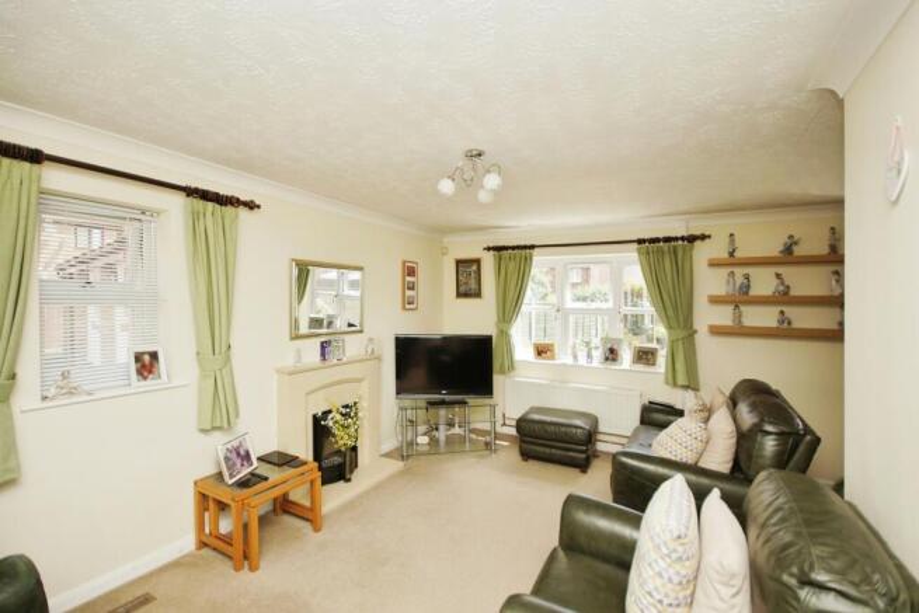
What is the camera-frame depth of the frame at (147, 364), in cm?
224.6
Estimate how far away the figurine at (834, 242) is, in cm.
296.1
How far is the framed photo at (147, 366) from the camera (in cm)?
224.6
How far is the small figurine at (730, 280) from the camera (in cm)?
345.1
